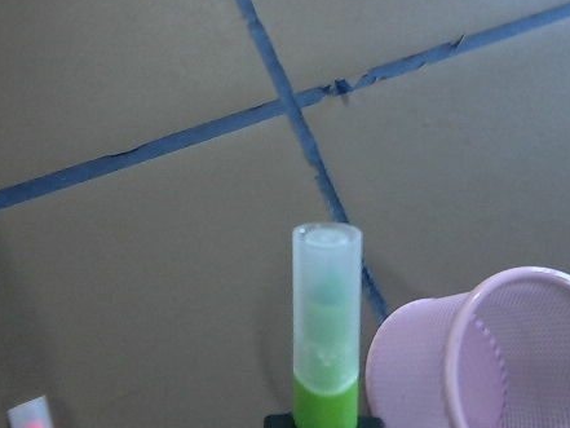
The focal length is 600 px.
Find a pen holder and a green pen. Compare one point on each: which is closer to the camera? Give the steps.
Pen holder: pixel (419, 375), depth ≈ 27.1 cm
Green pen: pixel (326, 335), depth ≈ 16.5 cm
Comparison: 16.5 < 27.1
Closer to the camera: green pen
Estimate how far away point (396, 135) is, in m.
0.38
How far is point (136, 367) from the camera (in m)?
0.30
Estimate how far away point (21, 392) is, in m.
0.28
